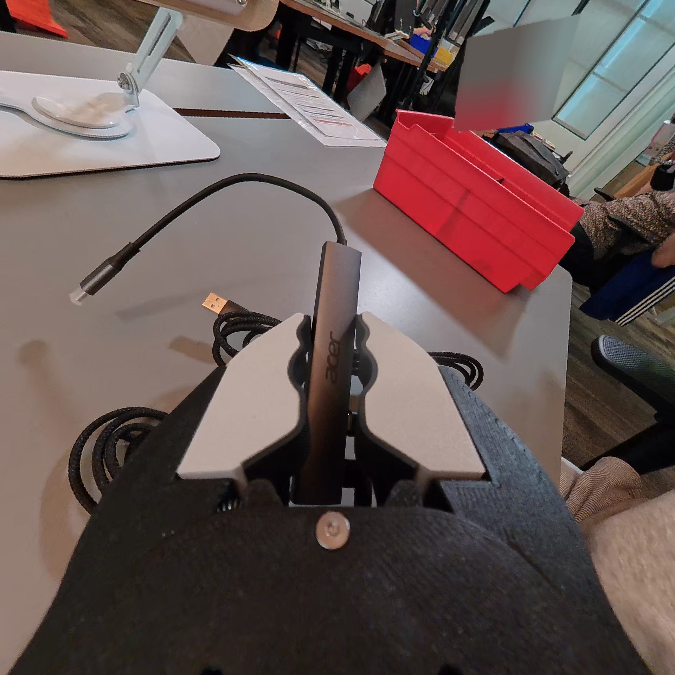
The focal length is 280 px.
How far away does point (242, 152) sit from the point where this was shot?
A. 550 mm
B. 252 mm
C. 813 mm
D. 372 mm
D
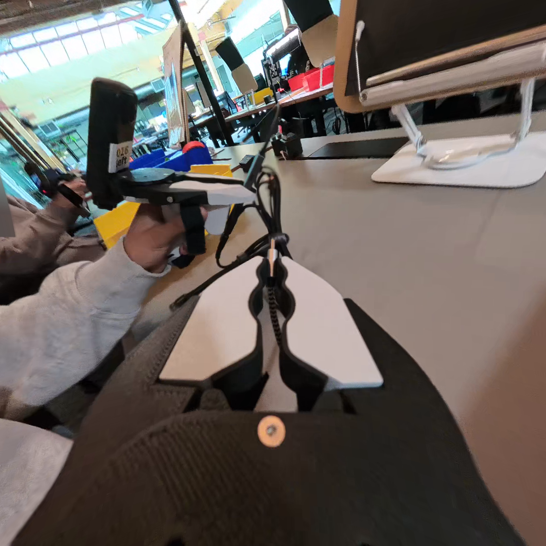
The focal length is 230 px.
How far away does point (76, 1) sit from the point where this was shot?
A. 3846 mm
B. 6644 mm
A
